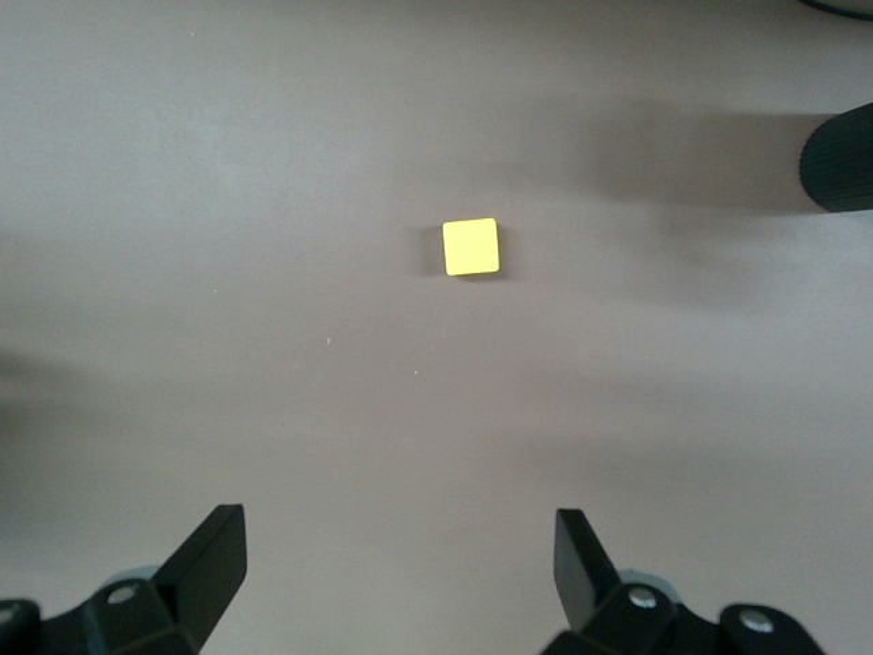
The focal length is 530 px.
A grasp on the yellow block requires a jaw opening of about 5.3 centimetres.
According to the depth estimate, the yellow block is 49.3 centimetres from the camera.
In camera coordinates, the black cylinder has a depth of 46.3 centimetres.
